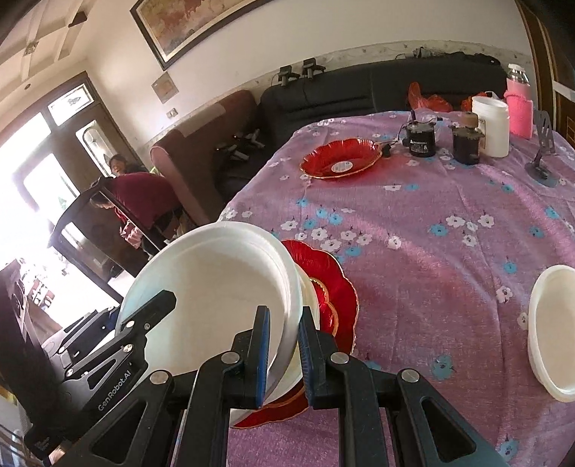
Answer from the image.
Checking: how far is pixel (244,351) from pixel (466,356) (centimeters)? ~19.7 cm
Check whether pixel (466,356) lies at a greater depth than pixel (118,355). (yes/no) yes
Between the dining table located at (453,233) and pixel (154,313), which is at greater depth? The more distant is the dining table located at (453,233).
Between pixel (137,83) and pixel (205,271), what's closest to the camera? pixel (205,271)
